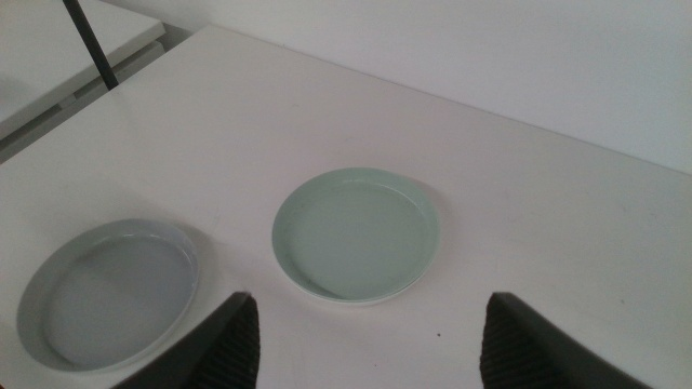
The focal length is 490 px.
| gripper tip distance to the pale mint green bowl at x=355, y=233 (cm) | 43.2 |
